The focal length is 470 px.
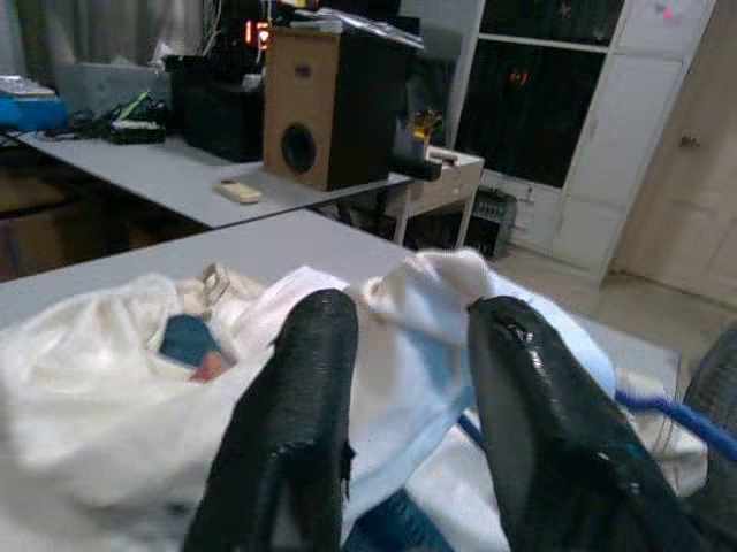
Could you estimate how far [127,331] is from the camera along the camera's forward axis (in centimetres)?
30.0

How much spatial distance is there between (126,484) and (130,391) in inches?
2.59

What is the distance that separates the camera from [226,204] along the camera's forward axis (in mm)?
909

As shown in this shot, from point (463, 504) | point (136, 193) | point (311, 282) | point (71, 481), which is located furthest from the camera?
point (136, 193)

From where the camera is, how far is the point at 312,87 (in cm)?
98.0

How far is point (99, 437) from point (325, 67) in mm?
886

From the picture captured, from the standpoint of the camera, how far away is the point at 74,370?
267 mm

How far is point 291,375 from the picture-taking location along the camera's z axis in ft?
0.227

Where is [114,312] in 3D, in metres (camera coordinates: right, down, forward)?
(-0.172, 0.023, 0.311)

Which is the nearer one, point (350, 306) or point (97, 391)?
point (350, 306)

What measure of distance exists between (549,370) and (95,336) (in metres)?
0.297

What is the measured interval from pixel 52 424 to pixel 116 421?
3.6 centimetres

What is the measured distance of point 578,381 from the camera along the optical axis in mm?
68

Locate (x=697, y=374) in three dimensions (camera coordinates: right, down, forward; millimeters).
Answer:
(411, 123, 589)

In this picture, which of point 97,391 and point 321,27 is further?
point 321,27

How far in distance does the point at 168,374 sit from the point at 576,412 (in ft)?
0.869

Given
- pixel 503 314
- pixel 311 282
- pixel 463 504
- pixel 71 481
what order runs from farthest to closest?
pixel 311 282, pixel 463 504, pixel 71 481, pixel 503 314

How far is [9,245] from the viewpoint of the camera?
3.589ft

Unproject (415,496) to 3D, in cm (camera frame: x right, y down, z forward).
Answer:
(2.8, 14.2, 30.3)

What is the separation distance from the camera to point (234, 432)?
0.209ft

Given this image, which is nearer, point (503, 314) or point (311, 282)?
point (503, 314)

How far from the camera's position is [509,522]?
71 mm

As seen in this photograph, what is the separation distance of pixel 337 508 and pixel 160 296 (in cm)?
33.4
